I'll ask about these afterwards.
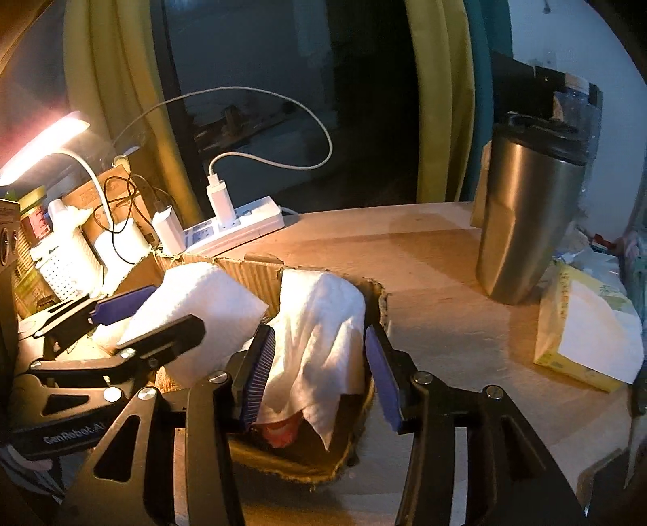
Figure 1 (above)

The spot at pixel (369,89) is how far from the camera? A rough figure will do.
62 cm

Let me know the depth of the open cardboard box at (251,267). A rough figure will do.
19 cm

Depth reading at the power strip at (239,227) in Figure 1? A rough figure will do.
33 cm

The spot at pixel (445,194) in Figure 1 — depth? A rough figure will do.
73 cm

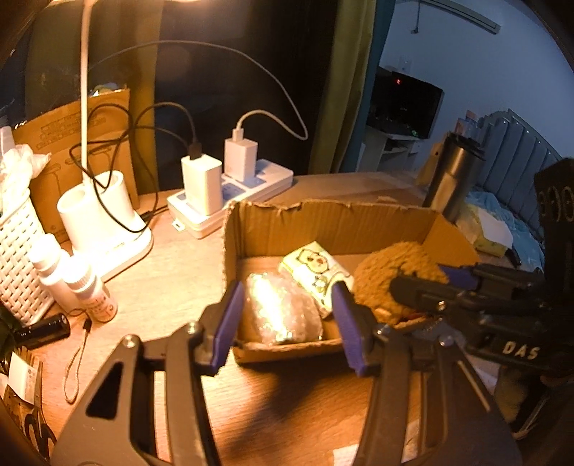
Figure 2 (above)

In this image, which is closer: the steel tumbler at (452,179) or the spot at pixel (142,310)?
the spot at pixel (142,310)

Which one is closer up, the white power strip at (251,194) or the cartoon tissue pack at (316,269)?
the cartoon tissue pack

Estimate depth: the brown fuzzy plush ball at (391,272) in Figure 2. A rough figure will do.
13 cm

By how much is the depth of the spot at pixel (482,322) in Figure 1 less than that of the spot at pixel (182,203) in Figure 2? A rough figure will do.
6 cm

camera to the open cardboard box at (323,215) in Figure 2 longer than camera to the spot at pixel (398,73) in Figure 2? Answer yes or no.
no

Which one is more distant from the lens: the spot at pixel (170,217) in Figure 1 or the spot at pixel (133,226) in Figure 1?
the spot at pixel (133,226) in Figure 1

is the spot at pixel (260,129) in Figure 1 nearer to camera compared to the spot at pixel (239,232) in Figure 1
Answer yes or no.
no

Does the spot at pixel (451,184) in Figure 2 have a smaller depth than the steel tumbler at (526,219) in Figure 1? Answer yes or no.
no

